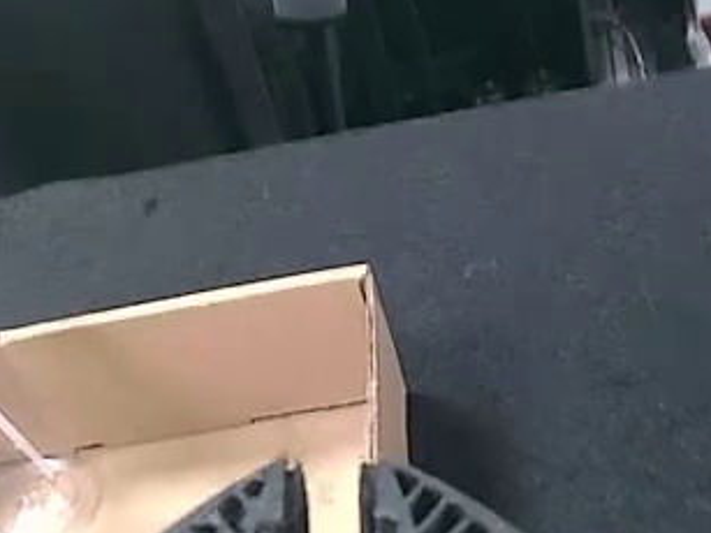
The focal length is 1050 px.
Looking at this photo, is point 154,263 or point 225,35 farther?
point 225,35

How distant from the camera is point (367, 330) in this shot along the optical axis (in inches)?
11.76

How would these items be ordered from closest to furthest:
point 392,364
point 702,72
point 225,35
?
point 392,364 < point 702,72 < point 225,35

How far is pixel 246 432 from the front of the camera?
1.058ft

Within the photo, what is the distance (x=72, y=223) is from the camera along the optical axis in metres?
0.430

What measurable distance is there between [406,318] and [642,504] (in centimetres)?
10.3

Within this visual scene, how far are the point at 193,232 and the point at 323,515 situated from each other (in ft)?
0.490

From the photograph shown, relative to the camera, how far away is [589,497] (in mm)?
269

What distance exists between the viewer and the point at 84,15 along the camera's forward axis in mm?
552

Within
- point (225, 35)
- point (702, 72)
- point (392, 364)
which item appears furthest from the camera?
point (225, 35)

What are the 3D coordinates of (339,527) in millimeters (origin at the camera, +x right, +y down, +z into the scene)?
(-5, 72, 286)

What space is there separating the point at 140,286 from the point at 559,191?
0.155m

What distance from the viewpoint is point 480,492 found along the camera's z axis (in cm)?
28.0

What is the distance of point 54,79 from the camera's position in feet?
1.867

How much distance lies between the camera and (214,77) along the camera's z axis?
57.6cm

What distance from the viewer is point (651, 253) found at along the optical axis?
329mm

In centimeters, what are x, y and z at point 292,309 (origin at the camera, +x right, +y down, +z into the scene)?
(-1.8, 1.2, 29.6)

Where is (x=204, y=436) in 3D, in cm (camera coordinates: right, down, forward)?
(-4.7, 5.3, 32.6)

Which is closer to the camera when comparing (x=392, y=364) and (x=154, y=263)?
(x=392, y=364)

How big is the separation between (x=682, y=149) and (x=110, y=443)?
21.5cm

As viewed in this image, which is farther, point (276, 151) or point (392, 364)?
point (276, 151)

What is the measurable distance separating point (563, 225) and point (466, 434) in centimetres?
9.0
